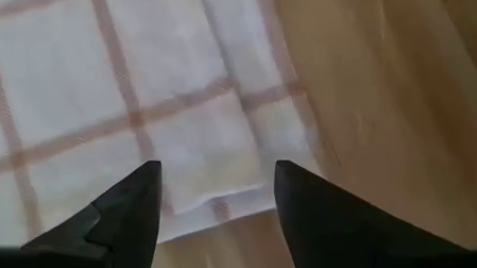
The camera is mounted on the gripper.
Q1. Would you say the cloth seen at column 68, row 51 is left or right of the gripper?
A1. left

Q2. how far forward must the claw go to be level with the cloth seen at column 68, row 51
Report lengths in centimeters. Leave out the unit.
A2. 7.0

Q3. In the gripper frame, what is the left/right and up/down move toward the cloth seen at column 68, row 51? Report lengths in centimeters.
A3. 6.9 left; 2.9 up

